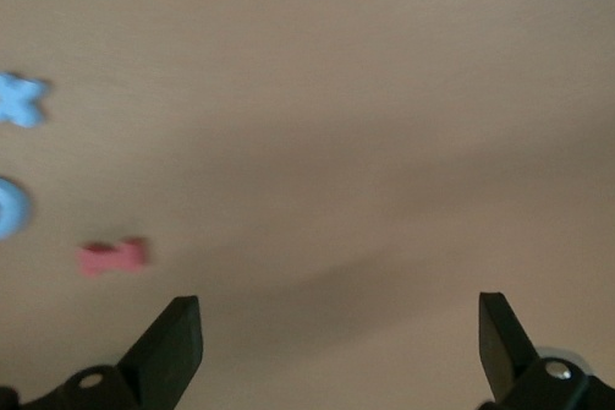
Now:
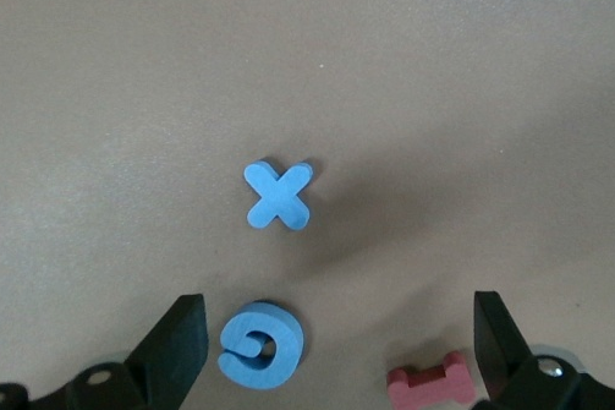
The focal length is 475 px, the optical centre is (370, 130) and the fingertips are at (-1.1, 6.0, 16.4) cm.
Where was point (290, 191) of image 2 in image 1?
[20, 99]
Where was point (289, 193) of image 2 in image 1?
[19, 100]
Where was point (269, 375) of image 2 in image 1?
out of view
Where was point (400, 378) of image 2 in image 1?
[89, 248]
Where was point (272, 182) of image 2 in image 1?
[4, 88]
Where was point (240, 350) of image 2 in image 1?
out of view
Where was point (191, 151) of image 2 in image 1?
out of view
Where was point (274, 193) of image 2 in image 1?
[6, 97]
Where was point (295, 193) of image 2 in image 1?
[27, 102]
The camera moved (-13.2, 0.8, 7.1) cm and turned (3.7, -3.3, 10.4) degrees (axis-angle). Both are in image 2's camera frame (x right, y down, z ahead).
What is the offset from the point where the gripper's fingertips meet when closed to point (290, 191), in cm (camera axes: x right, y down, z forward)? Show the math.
Same point in image 1: (20, 99)
Lens distortion: small
With the camera's turn undone = (20, 99) rotated by (-3.7, 3.3, -10.4) degrees = (63, 189)
Parallax in x = 63 - 290 = -227 px
Pixels from centre = 63 - 370 = -307 px
Depth = (focal length * move right - pixels from centre * move ahead) / parallax = (475 * (-13.2) - (-307) * 7.1) / (-227) = (-6270 - (-2179.7)) / (-227) = -4090.3 / (-227) = 18.0 cm
Right of the camera = (x - centre x) * depth / focal length = (290 - 370) * 18.0 / 475 = -3.0 cm
Down from the camera = (y - centre y) * depth / focal length = (191 - 130) * 18.0 / 475 = 2.3 cm
From the fingertips = (right, down, depth) - fingertips = (-3.0, 2.3, 18.0) - (-1.1, 6.0, 16.4) = (-1.9, -3.7, 1.6) cm
If I closed now, would that point be between the fingertips? no
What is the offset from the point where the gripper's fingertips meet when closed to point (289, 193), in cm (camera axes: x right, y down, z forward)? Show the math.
Same point in image 1: (19, 100)
Lens distortion: small
With the camera's turn undone = (19, 100) rotated by (-3.7, 3.3, -10.4) degrees = (62, 190)
Parallax in x = 62 - 289 = -227 px
Pixels from centre = 62 - 370 = -308 px
Depth = (focal length * move right - pixels from centre * move ahead) / parallax = (475 * (-13.2) - (-308) * 7.1) / (-227) = (-6270 - (-2186.8)) / (-227) = -4083.2 / (-227) = 18.0 cm
Right of the camera = (x - centre x) * depth / focal length = (289 - 370) * 18.0 / 475 = -3.1 cm
Down from the camera = (y - centre y) * depth / focal length = (193 - 130) * 18.0 / 475 = 2.4 cm
From the fingertips = (right, down, depth) - fingertips = (-3.1, 2.4, 18.0) - (-1.1, 6.0, 16.4) = (-2.0, -3.6, 1.6) cm
If I closed now, would that point be between the fingertips? no
